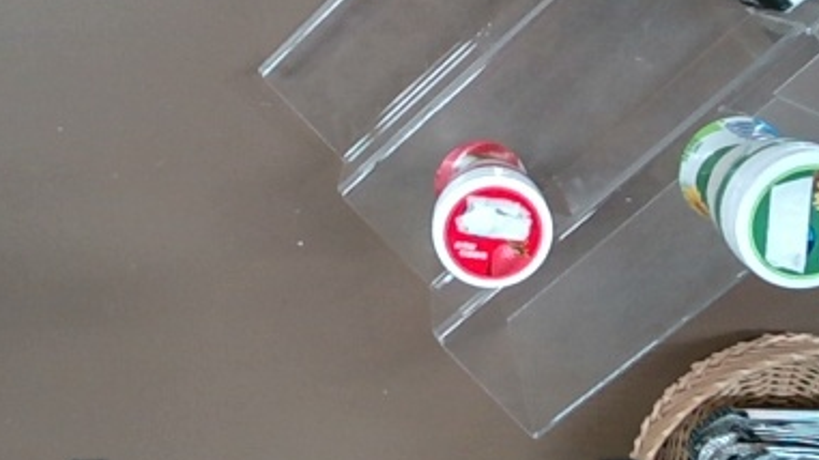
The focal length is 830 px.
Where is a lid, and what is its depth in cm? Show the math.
Position in the image: (493, 222)
Opposite edges: (492, 166), (492, 286)
Apparent size = 286 - 166 = 120 px
True size ~ 5.6 cm
Distance from the camera = focal length * true size / apparent size = 830 * 5.6 / 120 = 38.7 cm
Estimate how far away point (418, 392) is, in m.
0.584
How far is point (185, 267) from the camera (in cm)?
56.5
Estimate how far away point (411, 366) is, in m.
0.579
